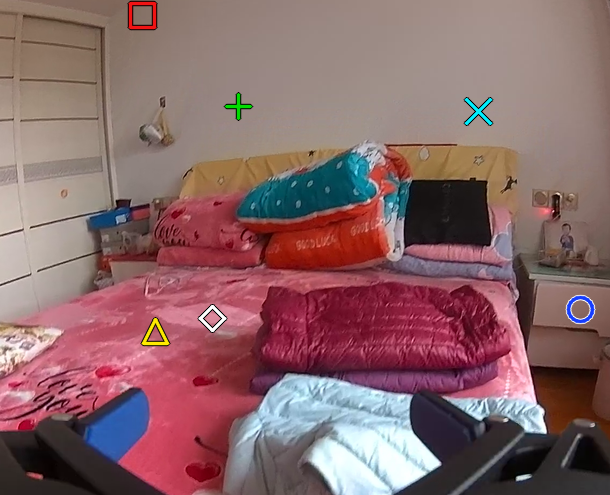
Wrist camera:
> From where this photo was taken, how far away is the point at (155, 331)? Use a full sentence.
The z-distance from the camera to the point at (155, 331) is 1.05 metres.
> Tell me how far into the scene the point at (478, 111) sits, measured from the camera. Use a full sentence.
From the lens, the point at (478, 111) is about 1.73 metres away.
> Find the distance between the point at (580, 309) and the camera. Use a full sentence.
From the lens, the point at (580, 309) is about 1.37 metres away.
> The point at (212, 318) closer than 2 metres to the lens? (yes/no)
Yes.
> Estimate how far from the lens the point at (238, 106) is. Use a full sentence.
Looking through the camera, the point at (238, 106) is about 2.19 metres away.
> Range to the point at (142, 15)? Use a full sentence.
The scene depth at the point at (142, 15) is 2.32 metres.
